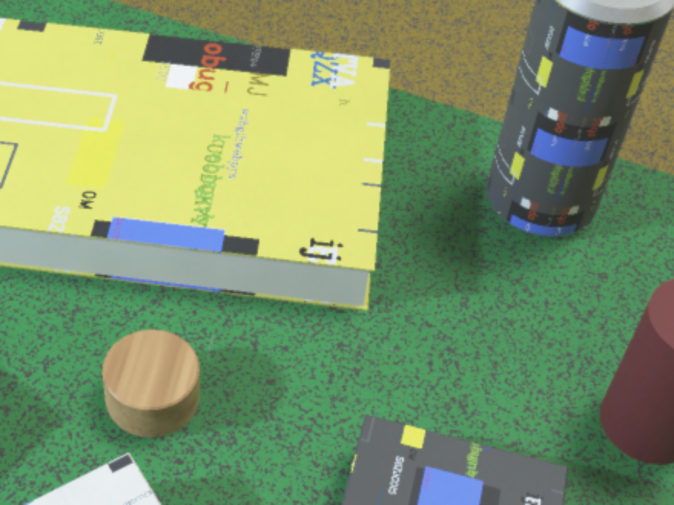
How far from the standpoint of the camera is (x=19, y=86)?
0.554 meters

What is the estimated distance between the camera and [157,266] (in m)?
0.511

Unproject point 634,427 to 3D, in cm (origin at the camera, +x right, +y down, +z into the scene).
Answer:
(11.7, 6.9, 47.2)

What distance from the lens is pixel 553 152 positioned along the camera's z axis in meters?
0.513

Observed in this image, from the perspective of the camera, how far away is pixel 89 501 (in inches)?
16.52

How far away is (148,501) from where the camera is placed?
422 mm

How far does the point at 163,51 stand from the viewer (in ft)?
1.899

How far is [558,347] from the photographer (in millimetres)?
517

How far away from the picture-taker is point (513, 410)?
1.621 feet

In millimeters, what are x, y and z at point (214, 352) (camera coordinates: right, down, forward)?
(-53, 43, 499)

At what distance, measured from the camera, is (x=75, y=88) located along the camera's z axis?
21.90 inches

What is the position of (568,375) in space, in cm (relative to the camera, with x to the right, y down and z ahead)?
(9.8, 5.2, 50.8)
